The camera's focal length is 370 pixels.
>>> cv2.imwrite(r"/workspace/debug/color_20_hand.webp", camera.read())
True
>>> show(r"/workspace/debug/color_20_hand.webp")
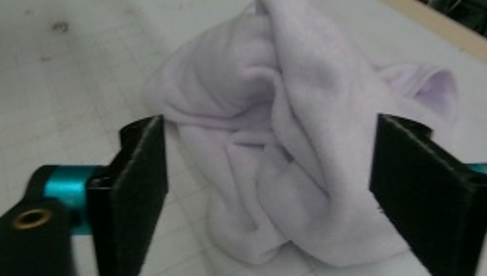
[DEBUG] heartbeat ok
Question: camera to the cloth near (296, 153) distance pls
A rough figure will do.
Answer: about 20 centimeters

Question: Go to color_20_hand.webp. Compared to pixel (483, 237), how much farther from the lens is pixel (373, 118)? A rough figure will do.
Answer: about 13 centimeters

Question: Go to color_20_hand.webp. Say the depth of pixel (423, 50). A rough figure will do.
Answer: about 36 centimeters

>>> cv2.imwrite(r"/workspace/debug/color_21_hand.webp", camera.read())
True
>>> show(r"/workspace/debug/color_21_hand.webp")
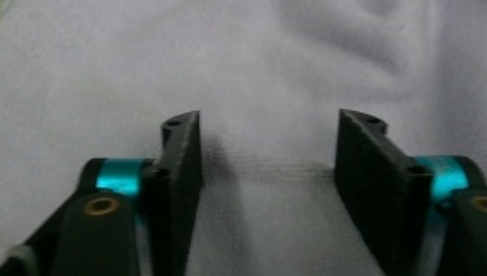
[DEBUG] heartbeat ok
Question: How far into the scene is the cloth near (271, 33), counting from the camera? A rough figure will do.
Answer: about 16 centimeters

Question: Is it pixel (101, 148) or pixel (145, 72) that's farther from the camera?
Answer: pixel (145, 72)

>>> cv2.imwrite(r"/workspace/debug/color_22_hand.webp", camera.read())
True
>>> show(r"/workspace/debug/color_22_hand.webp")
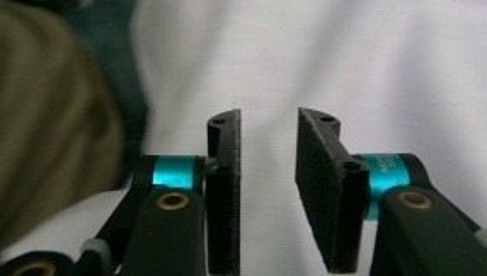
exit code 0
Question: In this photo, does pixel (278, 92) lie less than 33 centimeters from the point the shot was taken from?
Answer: yes

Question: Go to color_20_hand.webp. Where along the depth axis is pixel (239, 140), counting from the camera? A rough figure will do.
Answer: about 25 centimeters

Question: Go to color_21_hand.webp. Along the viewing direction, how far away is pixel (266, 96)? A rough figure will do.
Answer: about 15 centimeters

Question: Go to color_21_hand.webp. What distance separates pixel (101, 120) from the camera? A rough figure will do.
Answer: about 14 centimeters

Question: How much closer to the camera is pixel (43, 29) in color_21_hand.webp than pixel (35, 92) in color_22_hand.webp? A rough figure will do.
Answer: 8 centimeters

